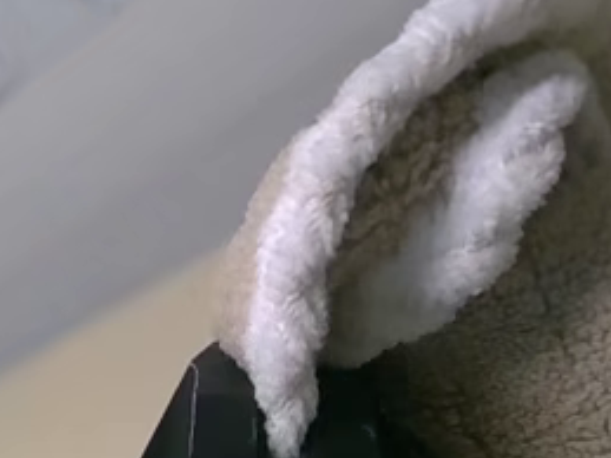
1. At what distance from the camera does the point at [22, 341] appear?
116 cm.
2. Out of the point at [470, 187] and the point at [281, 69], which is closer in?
The point at [470, 187].
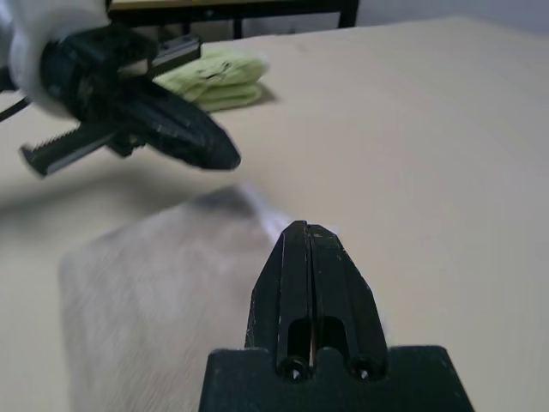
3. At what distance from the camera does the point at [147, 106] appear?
18 cm.
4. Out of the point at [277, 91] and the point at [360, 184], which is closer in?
The point at [360, 184].
